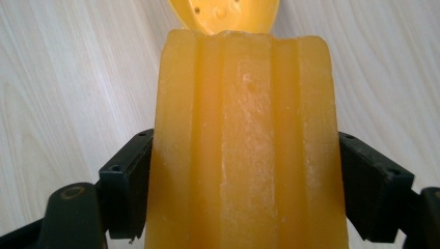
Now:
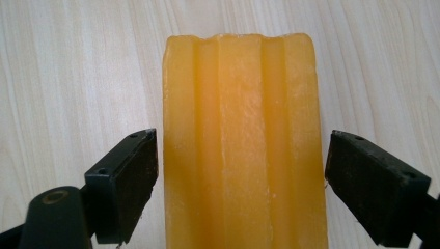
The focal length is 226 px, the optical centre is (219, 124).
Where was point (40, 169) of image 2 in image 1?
[33, 54]
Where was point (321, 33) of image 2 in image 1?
out of view
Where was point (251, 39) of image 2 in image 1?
moved
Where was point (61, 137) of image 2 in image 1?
[49, 22]
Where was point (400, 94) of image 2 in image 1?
out of view
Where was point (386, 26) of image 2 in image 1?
out of view
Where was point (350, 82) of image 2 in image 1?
out of view
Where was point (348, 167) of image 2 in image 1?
on the gripper
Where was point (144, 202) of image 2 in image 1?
on the gripper
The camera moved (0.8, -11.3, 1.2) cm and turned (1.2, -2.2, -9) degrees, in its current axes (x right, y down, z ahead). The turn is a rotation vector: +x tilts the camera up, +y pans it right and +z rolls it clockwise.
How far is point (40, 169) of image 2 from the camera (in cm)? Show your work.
Match in image 1: (33, 54)
Lens distortion: small
With the camera's turn undone = (33, 54) rotated by (-1.2, 2.2, 9) degrees = (61, 35)
Parallax in y = 35 - 169 = -134 px
Pixels from centre = 35 - 124 = -89 px
Depth = (focal length * move down - pixels from centre * move ahead) / parallax = (226 * (-11.3) - (-89) * 1.2) / (-134) = (-2553.8 - (-106.8)) / (-134) = -2447 / (-134) = 18.3 cm
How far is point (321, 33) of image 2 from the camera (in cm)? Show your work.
Match in image 1: out of view, so can't triangulate
Depth by eye ~ 19.1 cm
